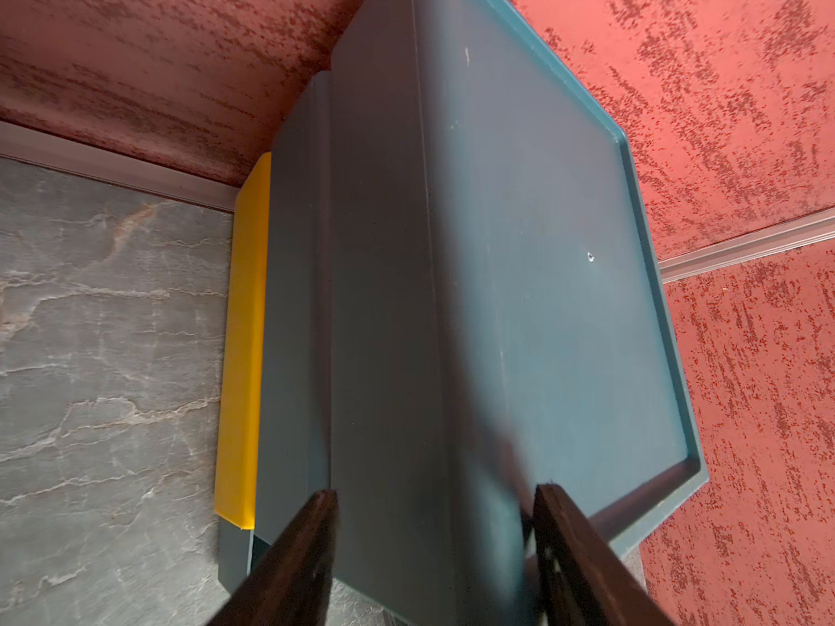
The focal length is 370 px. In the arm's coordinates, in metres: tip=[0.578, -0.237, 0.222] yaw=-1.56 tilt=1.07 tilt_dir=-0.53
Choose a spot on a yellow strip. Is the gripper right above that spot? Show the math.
Yellow strip: pixel (243, 346)
Spot straight below the gripper: (436, 504)
Error right in the picture ≈ -0.014 m
Error up in the picture ≈ 0.066 m
Picture right, in the arm's axes = (cos(yaw), sin(yaw)) = (cos(-1.56), sin(-1.56)) = (0.011, -1.000)
Picture up, in the arm's axes = (-sin(yaw), cos(yaw)) = (1.000, 0.011)
Move = error right × picture right + error up × picture up = -0.014 × (0.011, -1.000) + 0.066 × (1.000, 0.011) = (0.066, 0.015) m
Target = tip + move = (0.578, -0.237) + (0.066, 0.015) = (0.644, -0.222) m
Length of the move = √(0.066² + 0.015²) = 0.068 m
Lined up (within 0.02 m)? 0.068 ≥ 0.02, so no
